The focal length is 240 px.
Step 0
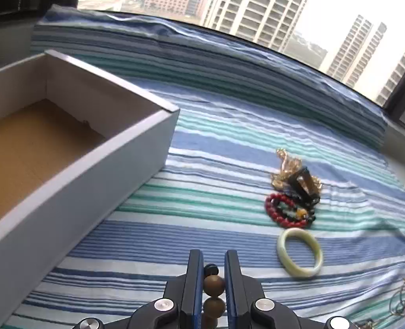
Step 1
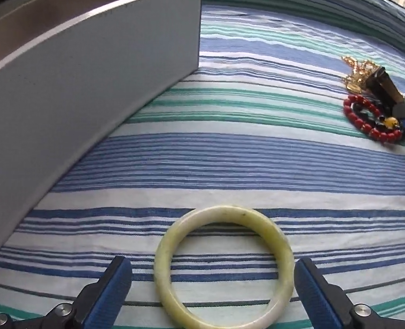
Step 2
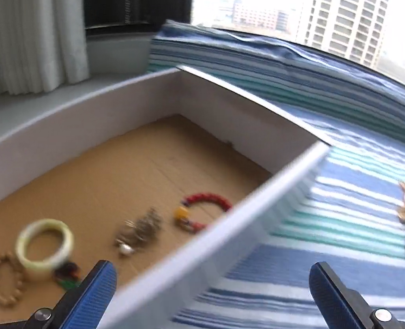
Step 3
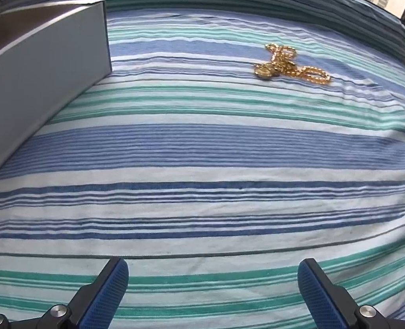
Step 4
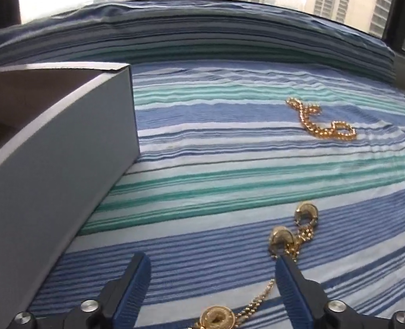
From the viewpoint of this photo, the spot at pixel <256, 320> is 5 inches away.
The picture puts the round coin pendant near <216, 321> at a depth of 5 inches.
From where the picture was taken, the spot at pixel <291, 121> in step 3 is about 10 inches away.
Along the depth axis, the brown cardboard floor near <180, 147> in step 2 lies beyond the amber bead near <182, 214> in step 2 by 4 inches.
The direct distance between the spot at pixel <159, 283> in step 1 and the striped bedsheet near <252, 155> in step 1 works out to 4 inches.
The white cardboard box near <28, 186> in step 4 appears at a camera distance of 5 inches.
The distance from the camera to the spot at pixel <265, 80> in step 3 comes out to 12 inches.
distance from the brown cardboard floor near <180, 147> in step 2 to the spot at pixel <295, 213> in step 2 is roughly 8 inches
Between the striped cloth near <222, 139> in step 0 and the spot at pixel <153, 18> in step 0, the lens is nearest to the striped cloth near <222, 139> in step 0.
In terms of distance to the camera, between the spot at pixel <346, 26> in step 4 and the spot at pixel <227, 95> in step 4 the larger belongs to the spot at pixel <346, 26> in step 4.
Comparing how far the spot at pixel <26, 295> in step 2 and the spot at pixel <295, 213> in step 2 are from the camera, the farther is the spot at pixel <295, 213> in step 2.
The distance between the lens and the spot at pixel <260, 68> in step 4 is 19 inches.
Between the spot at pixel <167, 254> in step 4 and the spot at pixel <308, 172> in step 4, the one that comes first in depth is the spot at pixel <167, 254> in step 4.
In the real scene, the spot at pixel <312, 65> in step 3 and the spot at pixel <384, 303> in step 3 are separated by 14 inches, point to point.
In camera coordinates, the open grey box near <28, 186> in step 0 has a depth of 10 inches.
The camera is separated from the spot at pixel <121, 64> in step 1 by 6 inches.
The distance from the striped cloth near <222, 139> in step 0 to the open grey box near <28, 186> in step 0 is 13 inches.
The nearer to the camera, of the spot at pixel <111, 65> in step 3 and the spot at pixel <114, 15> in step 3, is the spot at pixel <111, 65> in step 3.
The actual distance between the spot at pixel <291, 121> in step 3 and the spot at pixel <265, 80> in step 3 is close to 3 inches.
